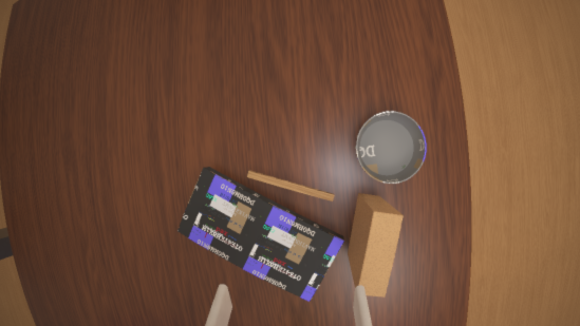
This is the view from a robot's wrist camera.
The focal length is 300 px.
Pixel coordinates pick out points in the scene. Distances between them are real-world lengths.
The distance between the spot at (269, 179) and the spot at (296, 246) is 3.6 inches.
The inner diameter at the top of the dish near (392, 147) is 3.4 inches.
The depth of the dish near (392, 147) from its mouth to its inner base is 1.2 inches.
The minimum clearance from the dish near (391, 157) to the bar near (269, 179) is 2.0 inches.
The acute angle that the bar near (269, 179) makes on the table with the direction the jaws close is 16 degrees.
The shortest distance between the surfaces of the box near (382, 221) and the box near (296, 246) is 0.4 inches.
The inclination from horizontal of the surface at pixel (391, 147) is 0 degrees.
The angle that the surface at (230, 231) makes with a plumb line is 90 degrees.
